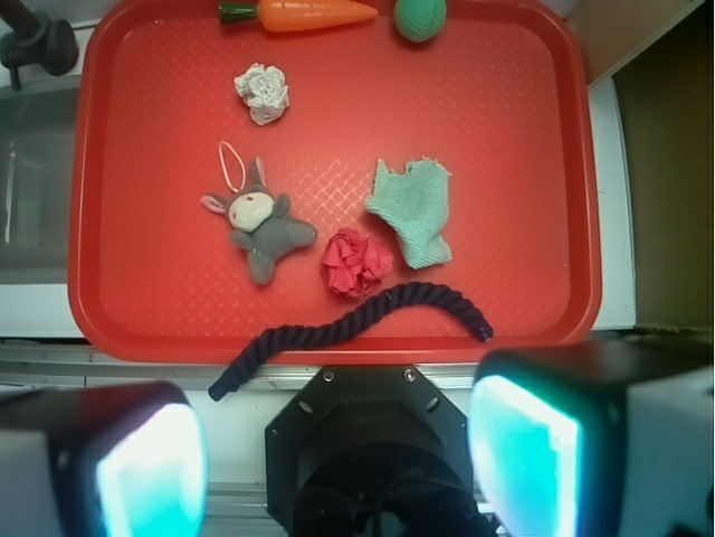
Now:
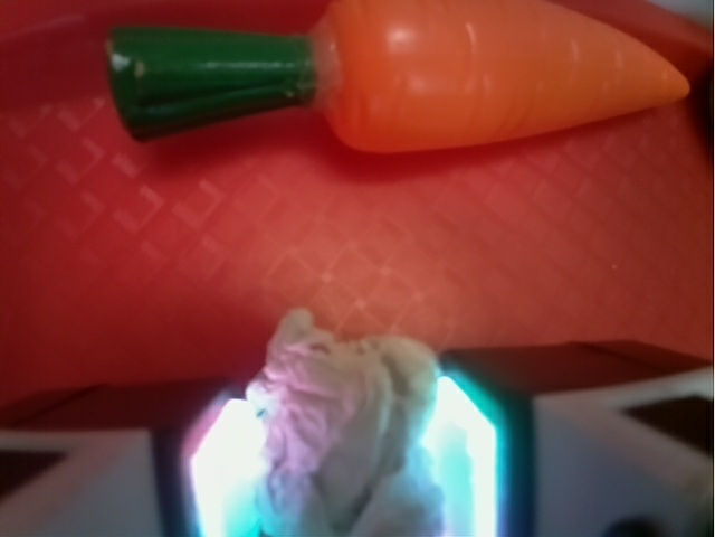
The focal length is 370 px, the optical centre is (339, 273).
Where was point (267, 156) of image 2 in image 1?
[250, 32]
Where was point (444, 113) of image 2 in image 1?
[281, 19]
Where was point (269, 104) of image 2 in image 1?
[248, 18]
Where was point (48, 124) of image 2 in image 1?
[200, 23]
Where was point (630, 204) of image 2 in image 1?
[351, 48]
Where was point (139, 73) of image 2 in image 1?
[223, 10]
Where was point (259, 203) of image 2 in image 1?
[246, 42]
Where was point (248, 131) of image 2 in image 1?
[246, 26]
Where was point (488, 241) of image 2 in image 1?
[302, 54]
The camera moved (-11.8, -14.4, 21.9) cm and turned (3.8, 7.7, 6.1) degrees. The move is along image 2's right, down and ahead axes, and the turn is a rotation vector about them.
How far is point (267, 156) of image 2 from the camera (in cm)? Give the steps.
Same point in image 1: (250, 32)
Lens distortion: too large to triangulate
Depth by eye: about 7.2 cm
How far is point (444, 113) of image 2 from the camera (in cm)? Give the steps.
Same point in image 1: (281, 19)
Lens distortion: too large to triangulate
Depth by eye: about 5.8 cm
